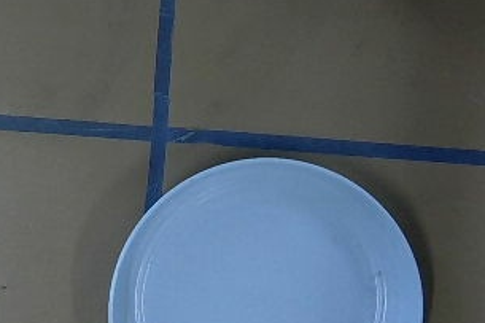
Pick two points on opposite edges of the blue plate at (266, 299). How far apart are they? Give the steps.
True span ≈ 20.2 cm
Edge pixels: (110, 311), (422, 311)
Span in the image = 422 − 110 = 312 px
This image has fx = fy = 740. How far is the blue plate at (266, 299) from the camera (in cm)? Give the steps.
Depth = focal length × true span / span in the image = 740 × 20.2 / 312 = 47.9 cm
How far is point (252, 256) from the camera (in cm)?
49.1
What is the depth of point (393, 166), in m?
0.491
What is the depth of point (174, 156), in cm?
49.0
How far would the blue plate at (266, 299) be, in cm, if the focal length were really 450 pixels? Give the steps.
Depth = focal length × true span / span in the image = 450 × 20.2 / 312 = 29.1 cm
